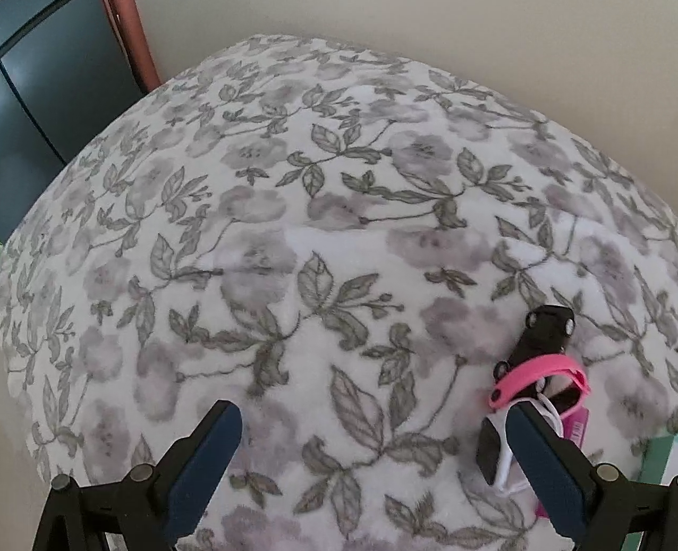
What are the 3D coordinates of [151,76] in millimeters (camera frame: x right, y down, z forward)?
(-849, -906, 1079)

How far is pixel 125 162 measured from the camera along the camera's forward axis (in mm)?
357

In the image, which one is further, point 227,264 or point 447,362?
point 227,264

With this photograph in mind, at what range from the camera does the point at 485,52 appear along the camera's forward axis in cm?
33.9

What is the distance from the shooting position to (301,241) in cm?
24.2

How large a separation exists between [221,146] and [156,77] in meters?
1.296

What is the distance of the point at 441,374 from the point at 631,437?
6.69 inches

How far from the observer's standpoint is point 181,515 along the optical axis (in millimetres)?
58

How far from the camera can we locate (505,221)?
247 mm

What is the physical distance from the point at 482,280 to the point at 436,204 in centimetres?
7.7

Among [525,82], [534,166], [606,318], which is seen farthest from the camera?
[525,82]

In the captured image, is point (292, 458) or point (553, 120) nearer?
point (292, 458)

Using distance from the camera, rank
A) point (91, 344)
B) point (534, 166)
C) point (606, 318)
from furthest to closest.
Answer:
point (534, 166) → point (91, 344) → point (606, 318)

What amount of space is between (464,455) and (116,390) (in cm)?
26.5

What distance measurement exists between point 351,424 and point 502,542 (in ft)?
0.427

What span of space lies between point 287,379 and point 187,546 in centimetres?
14.8

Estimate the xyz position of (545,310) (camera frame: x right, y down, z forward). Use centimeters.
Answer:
(13.8, 2.1, 18.7)

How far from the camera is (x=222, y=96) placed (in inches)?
15.65

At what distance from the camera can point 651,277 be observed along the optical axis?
20.3 centimetres

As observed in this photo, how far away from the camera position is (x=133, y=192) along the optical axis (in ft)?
1.047

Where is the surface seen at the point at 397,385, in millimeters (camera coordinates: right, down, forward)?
(36, 69, 195)

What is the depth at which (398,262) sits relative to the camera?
0.763 ft
